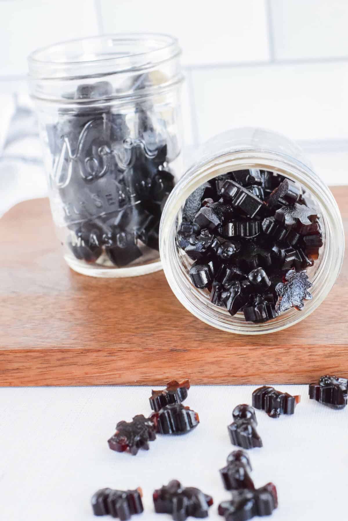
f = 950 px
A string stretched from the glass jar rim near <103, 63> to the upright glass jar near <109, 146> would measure 0.04 meters.
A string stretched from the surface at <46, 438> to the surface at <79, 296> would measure 0.10 meters.
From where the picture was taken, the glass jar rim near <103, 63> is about 0.49 meters away.
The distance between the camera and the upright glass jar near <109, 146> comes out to 0.49 meters.
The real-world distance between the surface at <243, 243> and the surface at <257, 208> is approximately 0.02 meters.
